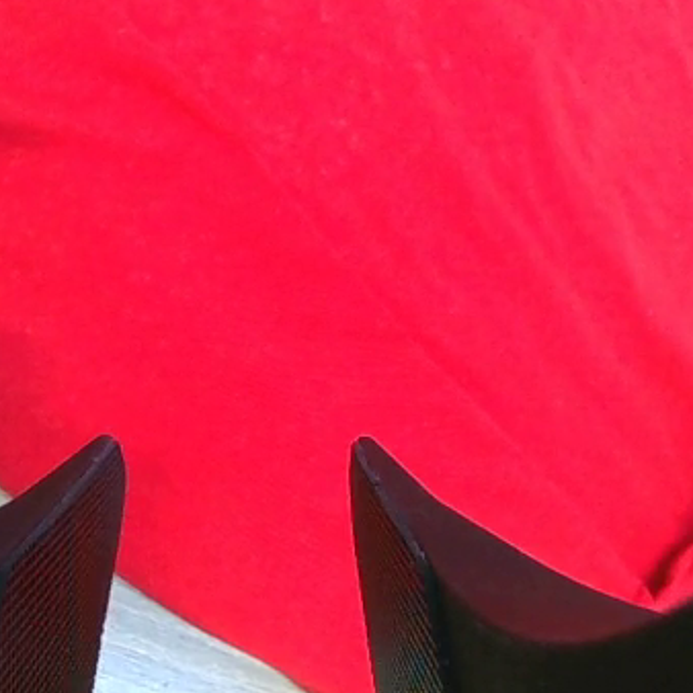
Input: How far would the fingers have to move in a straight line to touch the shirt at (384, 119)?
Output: 15 cm
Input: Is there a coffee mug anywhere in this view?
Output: No, there isn't.
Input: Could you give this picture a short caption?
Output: Gripper poised over red fabric
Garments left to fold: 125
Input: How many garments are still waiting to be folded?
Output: 125 garments
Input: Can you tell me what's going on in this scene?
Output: A large piece of bright red fabric with soft wrinkles fills most of the view. Two dark, ridged gripper fingers reach in from the bottom, and a bit of a pale, grayish surface shows at the lower left.
